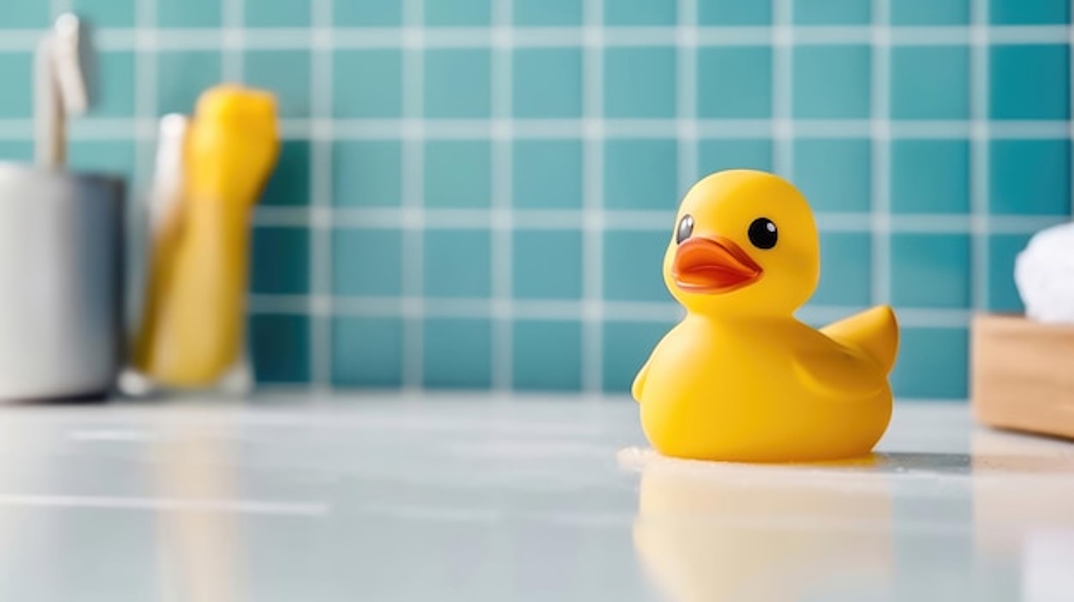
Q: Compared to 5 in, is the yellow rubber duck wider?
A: no
